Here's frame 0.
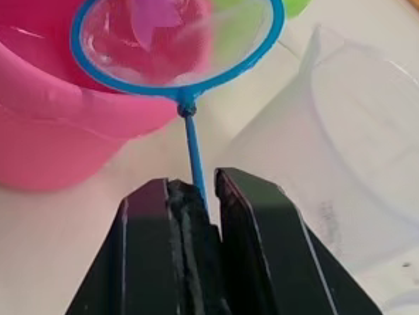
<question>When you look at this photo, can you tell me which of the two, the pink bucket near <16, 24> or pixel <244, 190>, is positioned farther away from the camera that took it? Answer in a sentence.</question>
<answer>The pink bucket near <16, 24> is further away.</answer>
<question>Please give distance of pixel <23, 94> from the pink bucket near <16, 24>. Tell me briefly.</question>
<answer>roughly 106 millimetres</answer>
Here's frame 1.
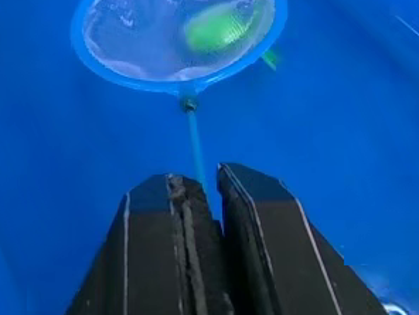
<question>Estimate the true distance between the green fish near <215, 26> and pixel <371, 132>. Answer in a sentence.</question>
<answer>It comes to 66 millimetres.</answer>
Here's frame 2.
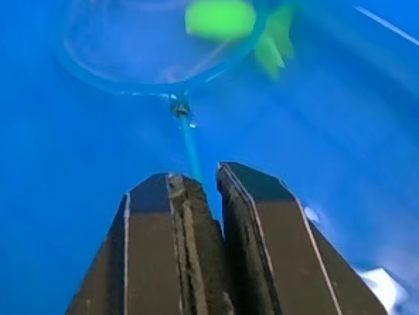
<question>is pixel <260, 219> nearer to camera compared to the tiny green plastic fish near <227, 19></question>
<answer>Yep</answer>
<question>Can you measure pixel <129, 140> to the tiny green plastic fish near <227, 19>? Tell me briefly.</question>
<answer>Looks like 48 millimetres.</answer>
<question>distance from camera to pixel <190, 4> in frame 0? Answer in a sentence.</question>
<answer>The depth is 211 millimetres.</answer>
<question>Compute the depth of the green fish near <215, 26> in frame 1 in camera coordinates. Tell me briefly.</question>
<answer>Around 192 millimetres.</answer>
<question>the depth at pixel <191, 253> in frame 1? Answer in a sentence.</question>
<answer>Its depth is about 69 millimetres.</answer>
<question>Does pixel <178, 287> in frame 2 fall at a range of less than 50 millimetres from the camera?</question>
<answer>Nope</answer>
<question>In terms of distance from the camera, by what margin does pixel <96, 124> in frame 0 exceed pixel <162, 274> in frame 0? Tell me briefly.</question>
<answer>Around 127 millimetres deeper.</answer>
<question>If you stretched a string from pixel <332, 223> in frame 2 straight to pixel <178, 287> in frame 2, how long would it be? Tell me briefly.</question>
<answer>Roughly 91 millimetres in a straight line.</answer>
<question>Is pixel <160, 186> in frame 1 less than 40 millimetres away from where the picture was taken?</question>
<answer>Nope</answer>
